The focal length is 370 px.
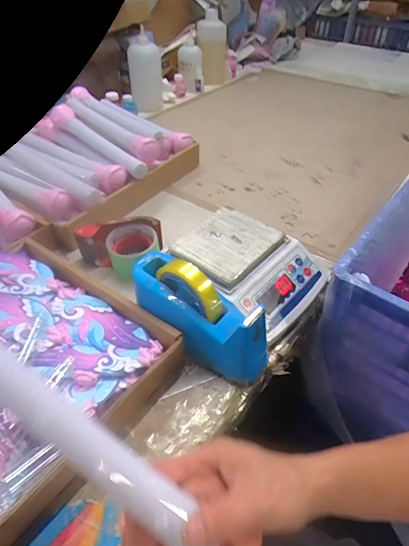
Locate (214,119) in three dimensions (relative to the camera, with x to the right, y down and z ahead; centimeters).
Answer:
(3.4, -50.0, 122.0)

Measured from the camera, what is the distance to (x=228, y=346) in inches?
17.71

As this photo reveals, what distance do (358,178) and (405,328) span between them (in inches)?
19.18

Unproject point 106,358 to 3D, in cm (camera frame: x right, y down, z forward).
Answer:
(-12.1, 10.6, 46.2)

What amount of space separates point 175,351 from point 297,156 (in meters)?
0.636

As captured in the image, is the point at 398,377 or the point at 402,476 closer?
the point at 402,476

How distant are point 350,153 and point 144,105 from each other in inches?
25.59

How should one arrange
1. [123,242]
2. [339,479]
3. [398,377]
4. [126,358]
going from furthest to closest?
1. [123,242]
2. [398,377]
3. [126,358]
4. [339,479]

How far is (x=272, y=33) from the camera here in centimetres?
160.4

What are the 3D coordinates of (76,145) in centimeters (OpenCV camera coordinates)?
(-29.6, -29.4, 86.1)

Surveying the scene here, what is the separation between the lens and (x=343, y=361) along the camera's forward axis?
58.9cm

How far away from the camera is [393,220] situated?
597mm

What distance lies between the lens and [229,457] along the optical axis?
276 millimetres

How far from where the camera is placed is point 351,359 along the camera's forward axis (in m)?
0.576

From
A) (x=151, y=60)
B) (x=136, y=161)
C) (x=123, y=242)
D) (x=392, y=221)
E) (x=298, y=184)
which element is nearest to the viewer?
(x=392, y=221)

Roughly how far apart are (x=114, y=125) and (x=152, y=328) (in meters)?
0.545

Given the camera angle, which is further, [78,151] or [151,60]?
[151,60]

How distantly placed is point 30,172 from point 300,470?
2.369 ft

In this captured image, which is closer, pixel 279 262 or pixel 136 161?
pixel 279 262

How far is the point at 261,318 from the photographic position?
44.1cm

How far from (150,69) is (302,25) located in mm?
940

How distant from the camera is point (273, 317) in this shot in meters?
0.530

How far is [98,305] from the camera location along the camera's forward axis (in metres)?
0.540
